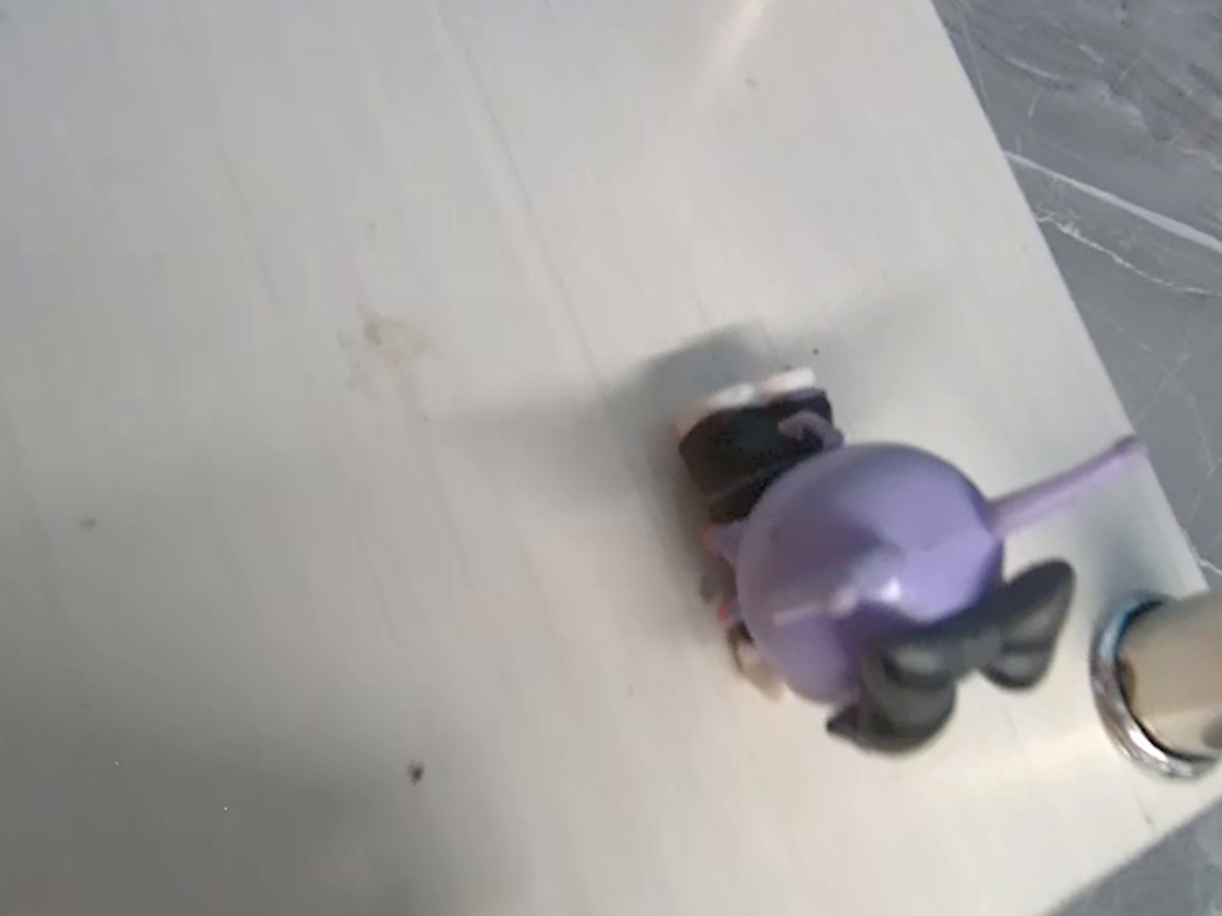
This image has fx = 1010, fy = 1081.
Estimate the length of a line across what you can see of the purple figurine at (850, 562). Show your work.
Physical span ≈ 4.9 cm
Edges: (704, 532), (1070, 608)
Span in pixels = √((1070 - 704)² + (608 - 532)²) = 374 px
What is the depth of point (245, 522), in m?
0.133
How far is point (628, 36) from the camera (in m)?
0.174
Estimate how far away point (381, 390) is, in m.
0.143
